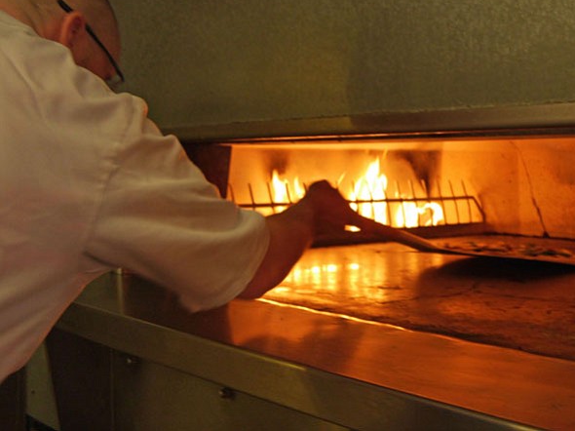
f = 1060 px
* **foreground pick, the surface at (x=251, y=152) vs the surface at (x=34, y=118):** surface at (x=34, y=118)
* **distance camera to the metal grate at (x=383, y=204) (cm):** 272
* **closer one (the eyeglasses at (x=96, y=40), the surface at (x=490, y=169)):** eyeglasses at (x=96, y=40)
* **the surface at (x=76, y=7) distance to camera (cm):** 163
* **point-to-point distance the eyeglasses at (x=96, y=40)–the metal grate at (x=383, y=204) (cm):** 118
